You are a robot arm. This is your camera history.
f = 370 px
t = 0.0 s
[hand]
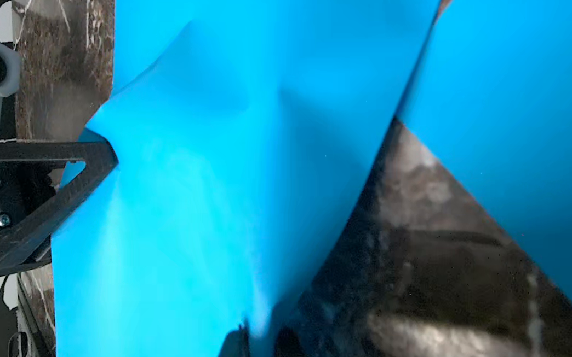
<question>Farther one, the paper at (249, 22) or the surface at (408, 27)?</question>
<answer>the paper at (249, 22)</answer>
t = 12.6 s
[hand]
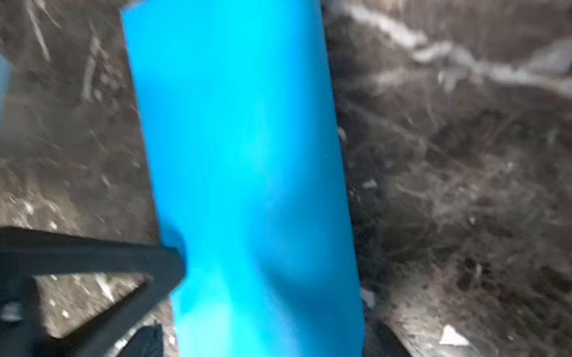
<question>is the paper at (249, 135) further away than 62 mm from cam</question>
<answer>yes</answer>
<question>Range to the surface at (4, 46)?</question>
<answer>266 mm</answer>
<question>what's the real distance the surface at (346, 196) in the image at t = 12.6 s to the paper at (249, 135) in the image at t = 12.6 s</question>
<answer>40 mm</answer>
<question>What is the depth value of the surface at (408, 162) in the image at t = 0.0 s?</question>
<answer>88 mm</answer>
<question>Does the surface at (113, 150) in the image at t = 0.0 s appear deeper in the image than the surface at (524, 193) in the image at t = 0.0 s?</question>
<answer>yes</answer>
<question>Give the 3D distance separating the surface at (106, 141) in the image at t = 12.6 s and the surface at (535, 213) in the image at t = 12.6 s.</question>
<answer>202 mm</answer>
